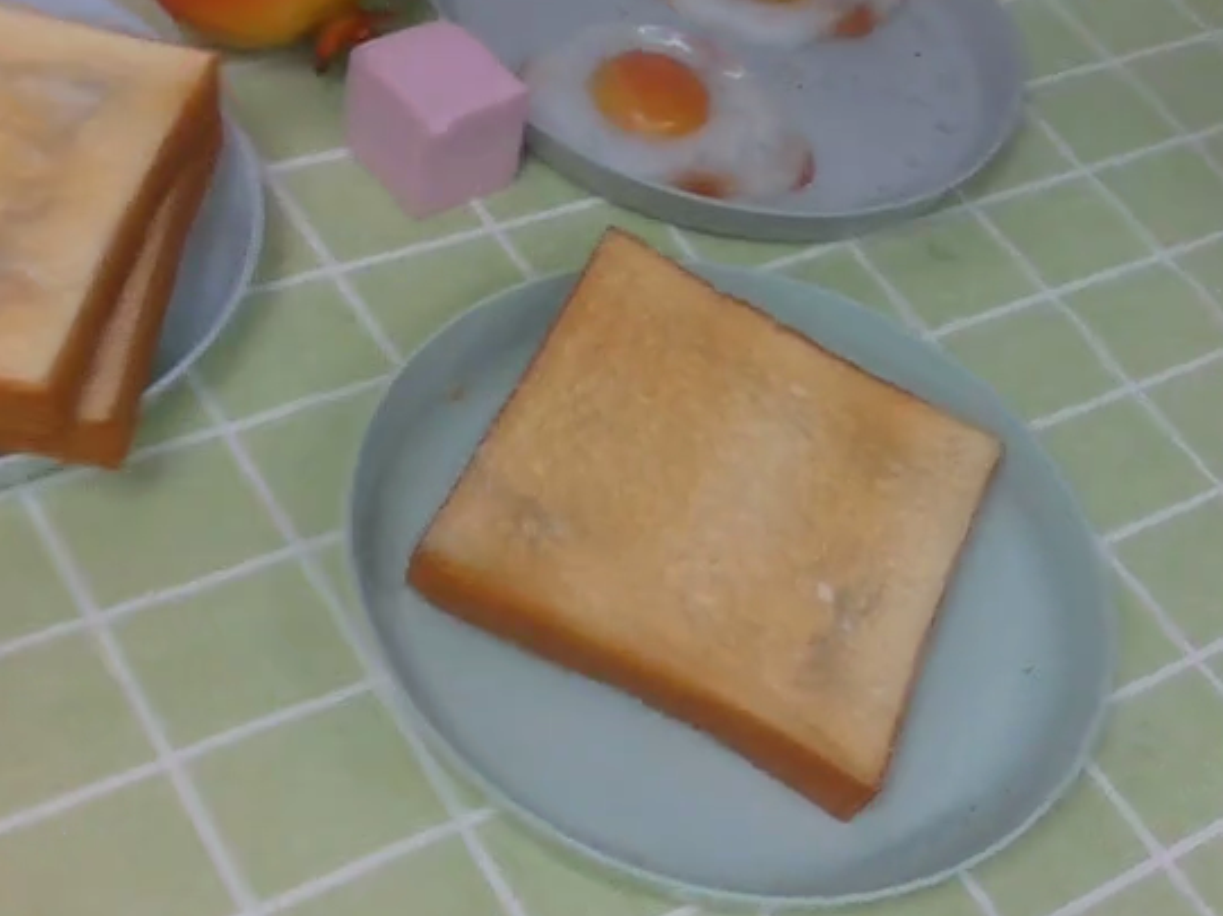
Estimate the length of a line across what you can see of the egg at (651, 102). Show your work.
True size ≈ 9.4 cm
Edge pixels: (524, 64), (810, 151)
Size in pixels = √((810 - 524)² + (151 - 64)²) = 299 px
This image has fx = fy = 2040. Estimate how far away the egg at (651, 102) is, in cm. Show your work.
Distance = focal length × true size / size in pixels = 2040 × 9.4 / 299 = 64.1 cm
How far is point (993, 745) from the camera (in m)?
0.508
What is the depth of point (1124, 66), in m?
0.744
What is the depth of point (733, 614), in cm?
46.4
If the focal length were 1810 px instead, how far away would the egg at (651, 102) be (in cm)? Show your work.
Distance = focal length × true size / size in pixels = 1810 × 9.4 / 299 = 56.9 cm
